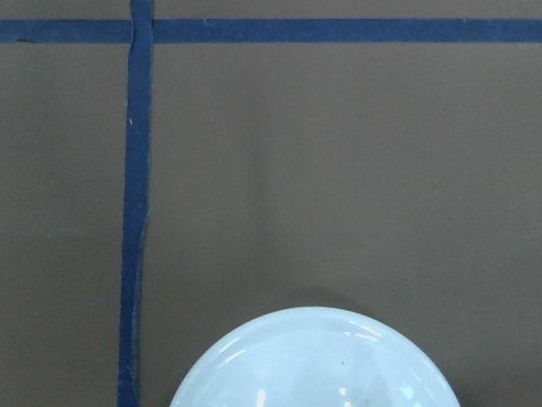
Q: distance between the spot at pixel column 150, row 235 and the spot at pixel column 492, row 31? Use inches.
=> about 6.1 in
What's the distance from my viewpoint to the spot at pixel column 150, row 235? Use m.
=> about 0.196 m
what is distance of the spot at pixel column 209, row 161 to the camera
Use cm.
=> about 19.7 cm
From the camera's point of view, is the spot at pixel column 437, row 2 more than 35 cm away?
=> no
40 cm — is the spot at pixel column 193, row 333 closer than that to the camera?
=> yes
